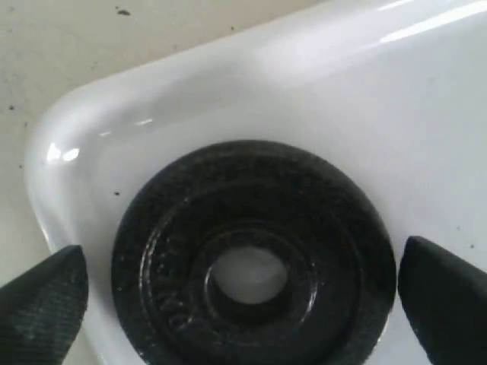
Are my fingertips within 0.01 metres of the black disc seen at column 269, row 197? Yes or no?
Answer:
no
